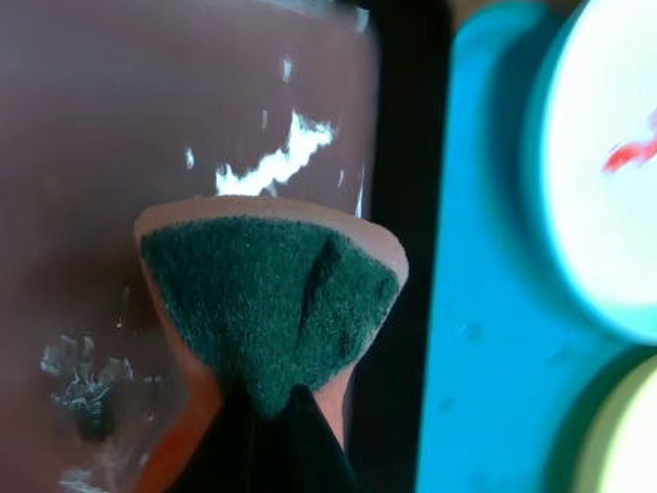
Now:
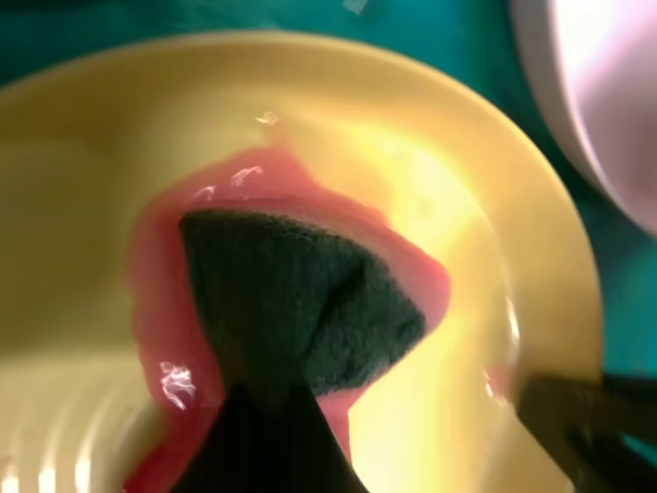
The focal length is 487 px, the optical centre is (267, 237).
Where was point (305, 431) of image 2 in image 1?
on the gripper
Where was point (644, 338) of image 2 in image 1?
out of view
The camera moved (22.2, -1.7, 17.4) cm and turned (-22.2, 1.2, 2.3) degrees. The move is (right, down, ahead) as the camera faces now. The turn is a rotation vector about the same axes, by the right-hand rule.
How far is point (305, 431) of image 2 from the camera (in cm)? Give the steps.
Same point in image 1: it moves with the camera, so can't triangulate
Depth ~ 7.3 cm
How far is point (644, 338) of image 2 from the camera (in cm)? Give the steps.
Same point in image 1: out of view, so can't triangulate
Depth ~ 17.2 cm
